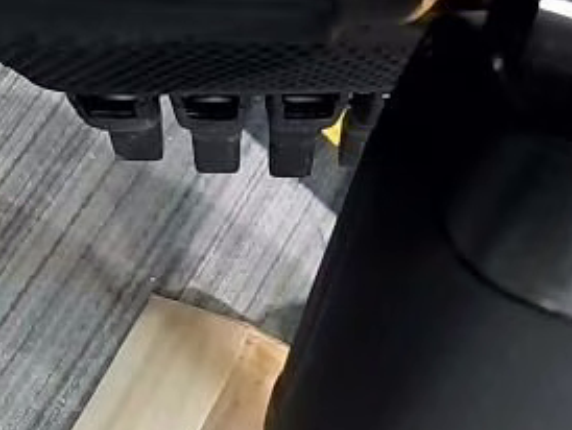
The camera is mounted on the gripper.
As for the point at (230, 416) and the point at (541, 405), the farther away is the point at (230, 416).
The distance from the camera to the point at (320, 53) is 0.084 metres.
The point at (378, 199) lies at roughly 0.060 metres from the camera.
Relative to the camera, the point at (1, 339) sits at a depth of 0.479 metres.
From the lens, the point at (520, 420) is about 0.058 metres away.
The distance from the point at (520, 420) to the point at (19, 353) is 0.492 metres.
